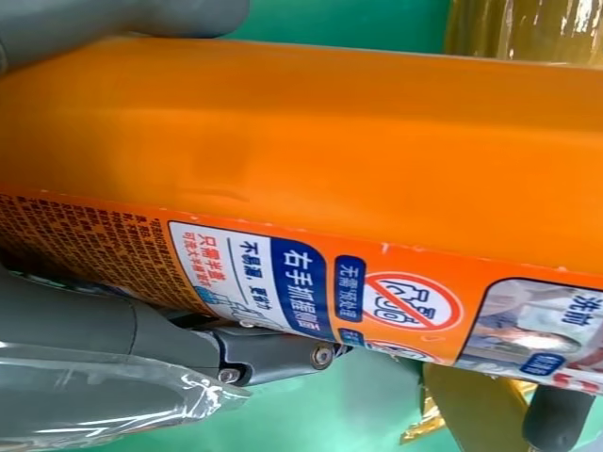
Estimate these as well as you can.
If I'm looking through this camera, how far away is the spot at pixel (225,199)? 8.3 cm
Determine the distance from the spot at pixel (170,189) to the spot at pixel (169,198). 0.2 cm
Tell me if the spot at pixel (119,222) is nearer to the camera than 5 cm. no
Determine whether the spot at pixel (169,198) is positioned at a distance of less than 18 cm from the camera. yes
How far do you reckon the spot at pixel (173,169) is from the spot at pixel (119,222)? 2.0 cm
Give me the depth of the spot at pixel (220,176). 8.1 cm
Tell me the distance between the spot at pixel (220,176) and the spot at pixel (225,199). 0.5 cm
